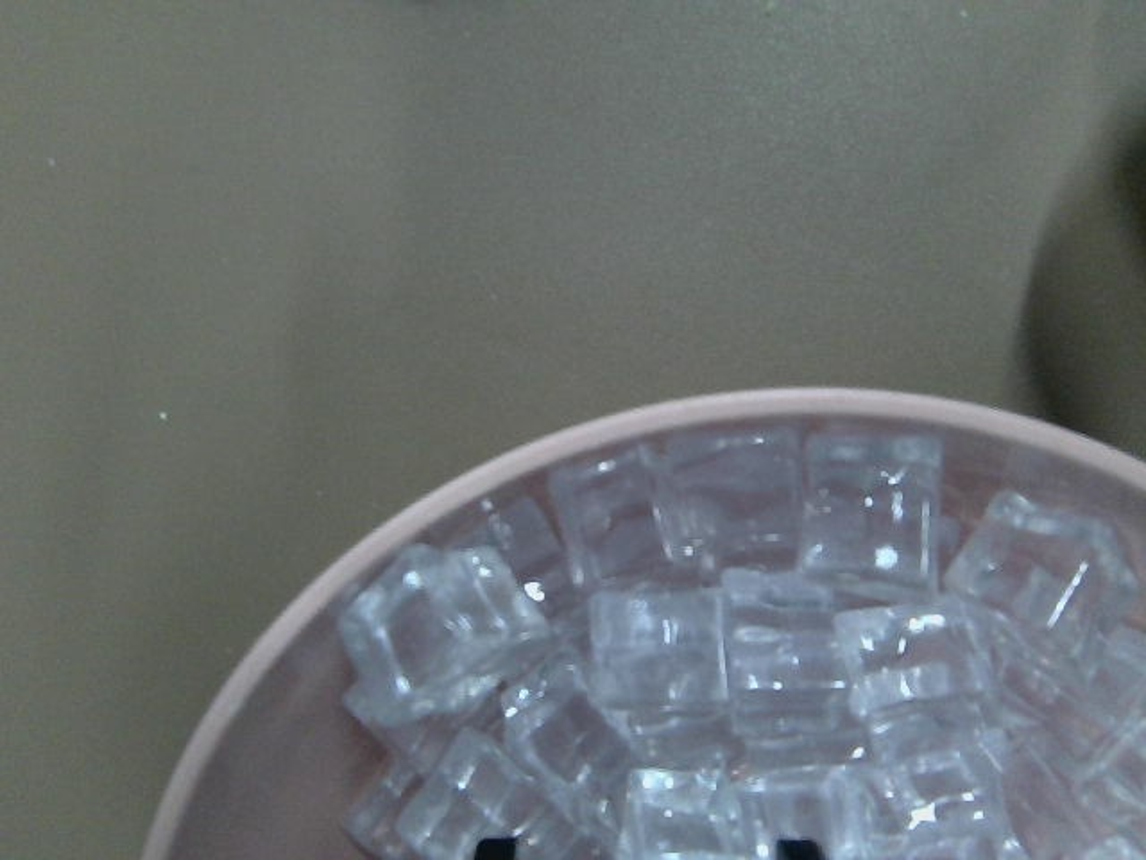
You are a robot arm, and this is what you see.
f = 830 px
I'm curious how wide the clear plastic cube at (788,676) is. Measured across, the clear plastic cube at (788,676) comes to 2.0 centimeters.
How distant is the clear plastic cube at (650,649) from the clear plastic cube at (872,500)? The straight-line distance between the clear plastic cube at (872,500) and the clear plastic cube at (650,649) is 4.8 centimeters.
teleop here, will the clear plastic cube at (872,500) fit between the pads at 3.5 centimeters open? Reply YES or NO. YES
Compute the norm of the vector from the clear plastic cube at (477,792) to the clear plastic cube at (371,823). The vector from the clear plastic cube at (477,792) to the clear plastic cube at (371,823) has a length of 2.1 centimeters.
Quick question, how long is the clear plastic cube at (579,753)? The maximum extent of the clear plastic cube at (579,753) is roughly 3.0 centimeters.
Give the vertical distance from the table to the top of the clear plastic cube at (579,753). Measured up from the table, the highest point of the clear plastic cube at (579,753) is at 6.6 centimeters.
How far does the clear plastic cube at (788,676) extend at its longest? The object referred to as the clear plastic cube at (788,676) is roughly 2.9 centimeters long.
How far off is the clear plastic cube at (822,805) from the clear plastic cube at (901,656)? The vector from the clear plastic cube at (901,656) to the clear plastic cube at (822,805) has a length of 3.0 centimeters.
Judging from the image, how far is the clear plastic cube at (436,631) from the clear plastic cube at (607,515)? The 3D distance between the clear plastic cube at (436,631) and the clear plastic cube at (607,515) comes to 3.7 centimeters.
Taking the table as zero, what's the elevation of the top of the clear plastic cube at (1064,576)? Measured up from the table, the highest point of the clear plastic cube at (1064,576) is at 6.9 centimeters.
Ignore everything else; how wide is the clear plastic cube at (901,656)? To fit around the clear plastic cube at (901,656), the fingers should spread 1.7 centimeters.
